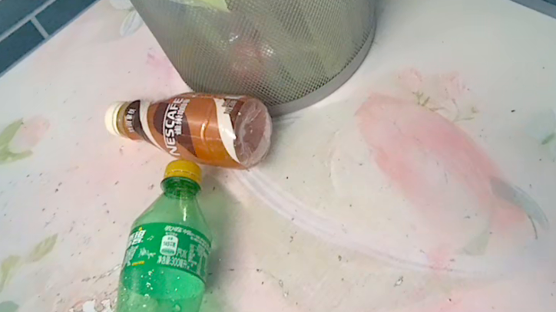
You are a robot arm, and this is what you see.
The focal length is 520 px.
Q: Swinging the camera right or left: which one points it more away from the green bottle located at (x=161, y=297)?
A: right
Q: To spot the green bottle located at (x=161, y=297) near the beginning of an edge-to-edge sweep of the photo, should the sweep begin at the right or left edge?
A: left
